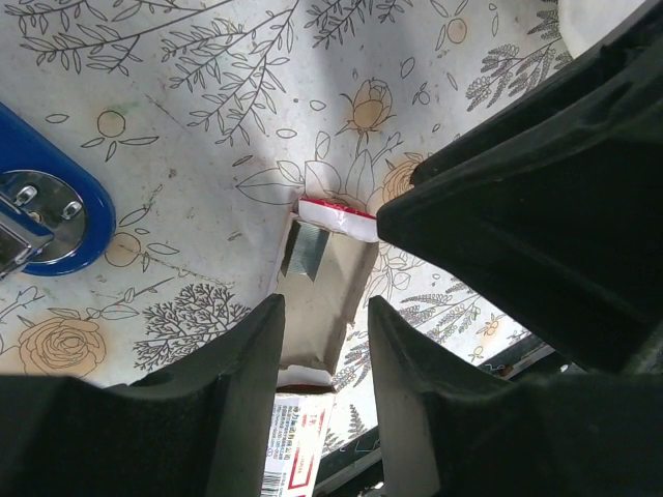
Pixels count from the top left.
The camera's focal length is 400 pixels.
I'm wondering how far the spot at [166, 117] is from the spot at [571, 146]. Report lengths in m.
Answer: 0.117
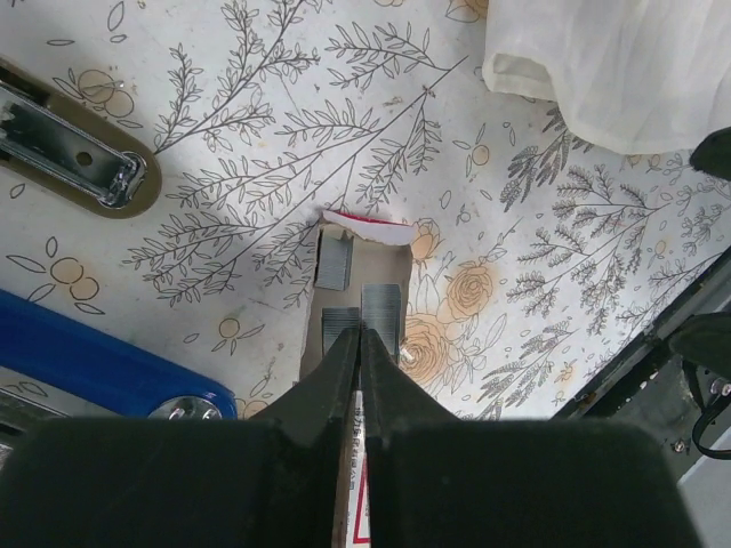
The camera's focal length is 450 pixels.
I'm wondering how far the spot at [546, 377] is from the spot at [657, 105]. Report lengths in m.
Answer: 0.156
